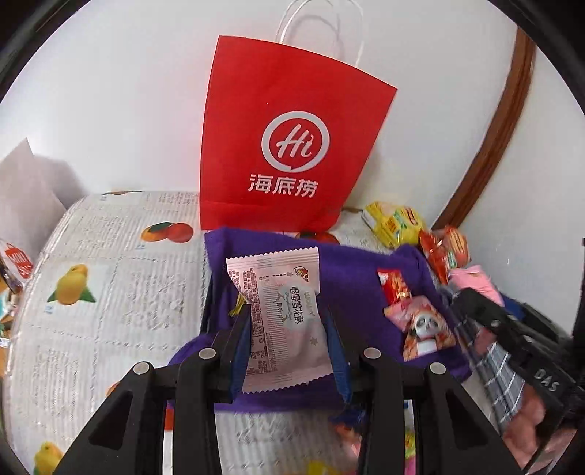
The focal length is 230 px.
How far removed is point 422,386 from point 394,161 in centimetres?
48.6

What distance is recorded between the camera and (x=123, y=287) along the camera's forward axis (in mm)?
214

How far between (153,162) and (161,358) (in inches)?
12.71

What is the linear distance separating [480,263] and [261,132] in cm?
68.4

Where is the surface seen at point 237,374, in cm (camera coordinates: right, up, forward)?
(-1.8, -4.4, 7.2)

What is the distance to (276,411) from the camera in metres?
0.171

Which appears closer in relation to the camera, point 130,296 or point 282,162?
point 130,296

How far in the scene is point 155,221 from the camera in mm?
307

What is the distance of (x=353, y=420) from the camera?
5.82 inches

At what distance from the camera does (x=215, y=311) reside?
0.213 meters

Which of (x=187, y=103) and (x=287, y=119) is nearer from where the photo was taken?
(x=287, y=119)

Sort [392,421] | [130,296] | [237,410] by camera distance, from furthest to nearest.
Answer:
[130,296], [237,410], [392,421]

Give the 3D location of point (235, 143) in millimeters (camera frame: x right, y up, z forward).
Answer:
(-62, 128, 235)

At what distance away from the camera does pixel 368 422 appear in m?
0.046

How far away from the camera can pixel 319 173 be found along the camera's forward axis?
11.34 inches

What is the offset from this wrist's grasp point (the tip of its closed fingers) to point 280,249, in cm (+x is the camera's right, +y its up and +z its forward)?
(-0.9, 4.0, 16.5)

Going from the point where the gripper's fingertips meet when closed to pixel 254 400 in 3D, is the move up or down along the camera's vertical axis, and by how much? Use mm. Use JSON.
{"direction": "down", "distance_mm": 81}

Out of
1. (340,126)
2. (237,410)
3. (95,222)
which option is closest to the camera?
(237,410)

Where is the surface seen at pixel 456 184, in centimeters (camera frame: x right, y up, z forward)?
(51.2, 21.0, 51.6)

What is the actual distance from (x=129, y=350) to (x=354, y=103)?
0.370 metres

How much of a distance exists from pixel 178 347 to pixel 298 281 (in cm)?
15.7

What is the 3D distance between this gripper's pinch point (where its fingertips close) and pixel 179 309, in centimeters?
15.1

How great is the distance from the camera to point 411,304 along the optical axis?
0.268 meters

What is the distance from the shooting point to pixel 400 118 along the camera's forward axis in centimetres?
35.1

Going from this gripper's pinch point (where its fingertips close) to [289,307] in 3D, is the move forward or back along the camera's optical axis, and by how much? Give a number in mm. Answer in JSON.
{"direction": "back", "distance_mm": 23}

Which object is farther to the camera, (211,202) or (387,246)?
(387,246)

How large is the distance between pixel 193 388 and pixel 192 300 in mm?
195
